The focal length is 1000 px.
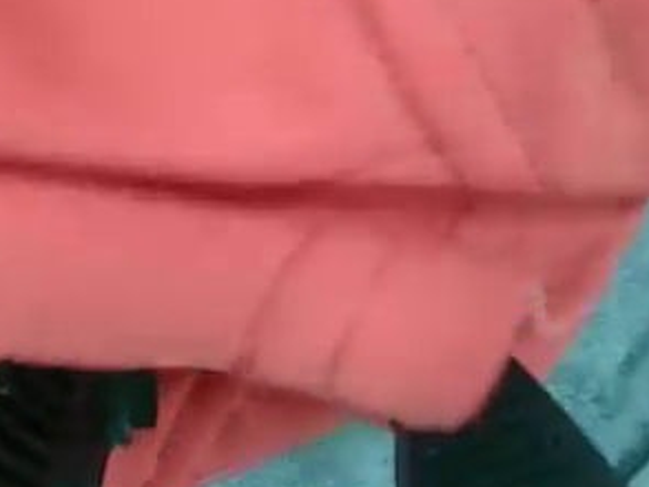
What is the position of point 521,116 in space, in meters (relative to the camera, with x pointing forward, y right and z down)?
(0.136, 0.026, -0.017)

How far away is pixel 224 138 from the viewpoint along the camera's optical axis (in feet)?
0.424

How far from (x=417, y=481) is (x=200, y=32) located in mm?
62

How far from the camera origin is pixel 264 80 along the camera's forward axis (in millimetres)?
130

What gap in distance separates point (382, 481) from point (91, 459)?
0.070 meters

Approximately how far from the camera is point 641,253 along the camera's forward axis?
0.159 meters

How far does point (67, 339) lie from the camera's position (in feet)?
0.402

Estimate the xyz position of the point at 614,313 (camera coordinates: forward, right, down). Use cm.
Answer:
(16.3, 4.5, 1.1)

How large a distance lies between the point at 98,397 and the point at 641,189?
8.0 cm

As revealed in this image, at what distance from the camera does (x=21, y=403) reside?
0.107 metres

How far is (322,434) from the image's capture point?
0.161 m

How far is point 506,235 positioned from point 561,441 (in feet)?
0.133

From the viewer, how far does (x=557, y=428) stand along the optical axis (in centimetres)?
11.0

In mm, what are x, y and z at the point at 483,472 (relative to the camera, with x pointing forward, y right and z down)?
(103, 15, 22)

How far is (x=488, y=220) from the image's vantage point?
0.465ft

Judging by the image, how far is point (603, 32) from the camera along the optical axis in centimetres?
13.6

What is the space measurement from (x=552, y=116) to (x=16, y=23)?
0.071m

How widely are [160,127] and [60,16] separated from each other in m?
0.019
